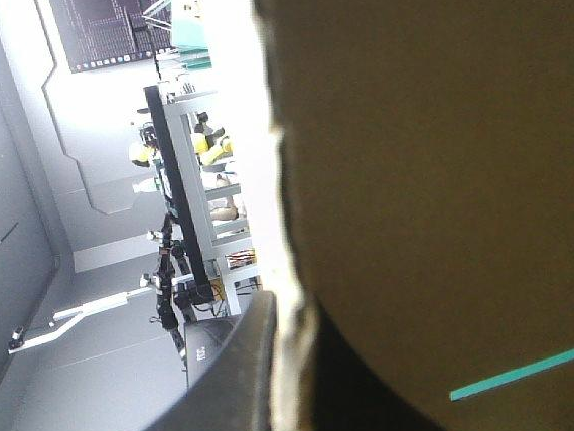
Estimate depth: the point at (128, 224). 462.3 centimeters.
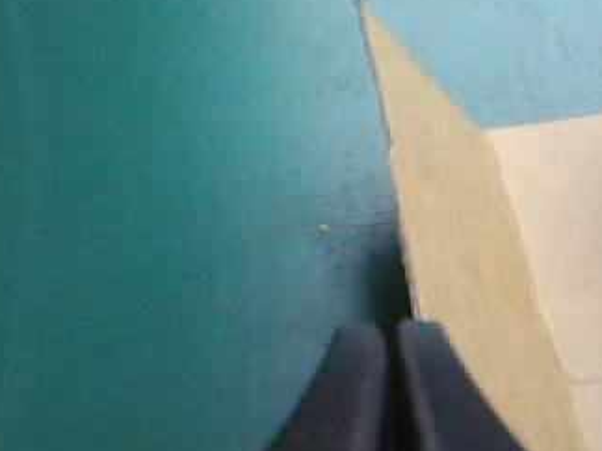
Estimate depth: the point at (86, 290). 34.5 centimeters.
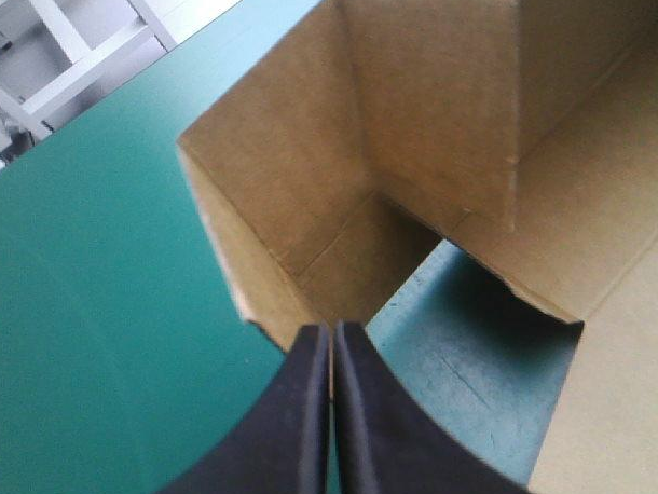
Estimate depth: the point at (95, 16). 227.5 centimeters.
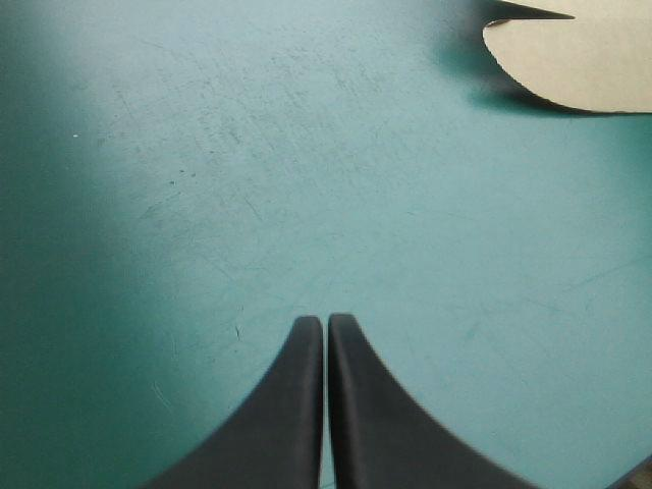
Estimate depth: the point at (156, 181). 39.6 centimeters.
